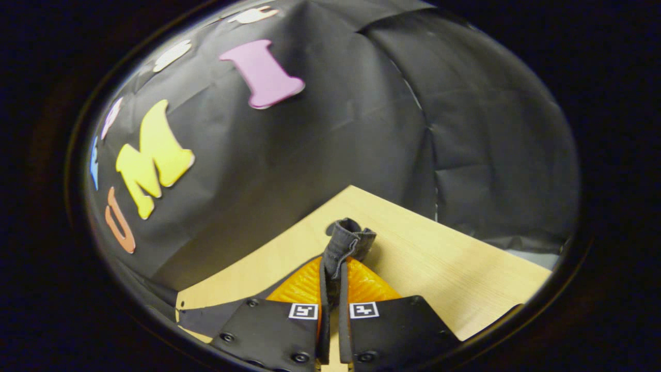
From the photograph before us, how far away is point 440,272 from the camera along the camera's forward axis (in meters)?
0.162

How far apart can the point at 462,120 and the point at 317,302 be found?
0.709m

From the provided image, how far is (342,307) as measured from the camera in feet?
0.220

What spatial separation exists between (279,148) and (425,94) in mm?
573

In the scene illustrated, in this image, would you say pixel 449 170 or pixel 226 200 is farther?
pixel 449 170

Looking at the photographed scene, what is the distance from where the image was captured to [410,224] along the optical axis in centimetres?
27.5

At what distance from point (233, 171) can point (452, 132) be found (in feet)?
2.540

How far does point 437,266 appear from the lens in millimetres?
174

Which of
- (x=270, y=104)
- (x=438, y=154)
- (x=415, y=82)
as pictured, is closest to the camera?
(x=270, y=104)

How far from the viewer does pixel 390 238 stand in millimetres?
272

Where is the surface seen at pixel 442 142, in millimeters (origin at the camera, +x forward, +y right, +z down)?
(549, 457, -226)

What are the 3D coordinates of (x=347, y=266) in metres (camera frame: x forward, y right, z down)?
(0.118, 0.012, 0.068)

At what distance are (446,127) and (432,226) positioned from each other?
51.5cm

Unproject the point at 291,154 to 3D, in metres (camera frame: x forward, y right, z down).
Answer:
(0.446, -0.115, -0.115)

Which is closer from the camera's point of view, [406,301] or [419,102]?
[406,301]

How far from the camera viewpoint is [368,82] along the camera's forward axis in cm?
43.9

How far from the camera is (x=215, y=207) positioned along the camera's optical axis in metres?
0.381

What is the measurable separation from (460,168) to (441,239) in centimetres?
55.5

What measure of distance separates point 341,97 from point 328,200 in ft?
1.273

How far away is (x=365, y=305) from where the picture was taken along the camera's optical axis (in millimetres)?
63

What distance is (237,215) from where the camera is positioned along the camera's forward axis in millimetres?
423

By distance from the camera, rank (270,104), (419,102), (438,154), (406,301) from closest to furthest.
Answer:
1. (406,301)
2. (270,104)
3. (419,102)
4. (438,154)

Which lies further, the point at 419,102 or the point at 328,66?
the point at 419,102
